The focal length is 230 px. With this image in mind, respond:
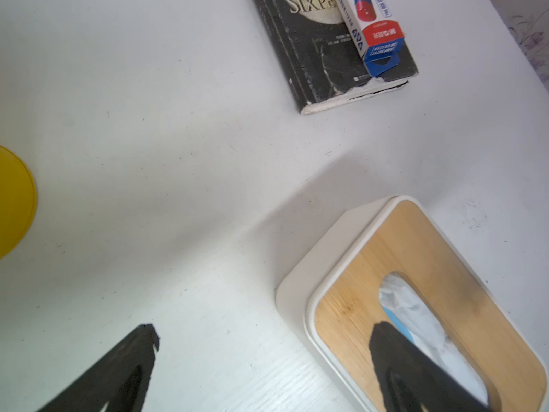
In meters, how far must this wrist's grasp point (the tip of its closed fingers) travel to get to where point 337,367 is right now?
0.069

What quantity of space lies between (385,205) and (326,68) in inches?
5.78

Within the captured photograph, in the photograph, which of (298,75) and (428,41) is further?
(428,41)

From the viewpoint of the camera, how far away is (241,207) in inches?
7.99

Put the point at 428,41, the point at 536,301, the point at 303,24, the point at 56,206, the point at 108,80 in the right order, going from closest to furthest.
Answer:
the point at 56,206 → the point at 108,80 → the point at 303,24 → the point at 536,301 → the point at 428,41

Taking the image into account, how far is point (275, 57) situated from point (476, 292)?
0.261 metres

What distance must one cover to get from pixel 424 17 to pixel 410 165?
0.700 ft

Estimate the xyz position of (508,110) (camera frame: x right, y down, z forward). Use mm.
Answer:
(322, -123, 331)

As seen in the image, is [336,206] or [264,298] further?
[336,206]

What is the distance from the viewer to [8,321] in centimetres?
14.6

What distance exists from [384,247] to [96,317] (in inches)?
8.16

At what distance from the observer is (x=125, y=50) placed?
0.657ft

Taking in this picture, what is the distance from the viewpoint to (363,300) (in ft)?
0.493

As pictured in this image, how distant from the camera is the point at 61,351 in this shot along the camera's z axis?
0.494ft

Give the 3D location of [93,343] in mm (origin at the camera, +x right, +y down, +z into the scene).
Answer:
(-126, 90, 156)

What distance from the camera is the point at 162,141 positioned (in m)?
0.195

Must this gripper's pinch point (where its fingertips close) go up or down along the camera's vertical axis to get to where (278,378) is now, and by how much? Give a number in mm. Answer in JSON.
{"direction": "down", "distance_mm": 79}

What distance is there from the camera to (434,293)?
165 mm

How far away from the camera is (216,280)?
0.610ft

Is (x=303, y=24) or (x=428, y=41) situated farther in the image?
(x=428, y=41)

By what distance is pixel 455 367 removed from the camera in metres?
0.155

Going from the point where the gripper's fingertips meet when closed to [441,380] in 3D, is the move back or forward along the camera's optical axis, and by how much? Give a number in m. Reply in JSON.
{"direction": "back", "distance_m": 0.030}

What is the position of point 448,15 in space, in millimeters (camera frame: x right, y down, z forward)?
(248, -254, 337)

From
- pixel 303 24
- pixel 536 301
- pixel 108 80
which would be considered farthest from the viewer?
pixel 536 301

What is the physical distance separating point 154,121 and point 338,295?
19.5cm

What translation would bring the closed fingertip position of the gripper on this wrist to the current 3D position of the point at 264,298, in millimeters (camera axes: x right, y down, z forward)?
(-5, 23, 98)

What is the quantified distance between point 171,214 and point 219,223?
3.9cm
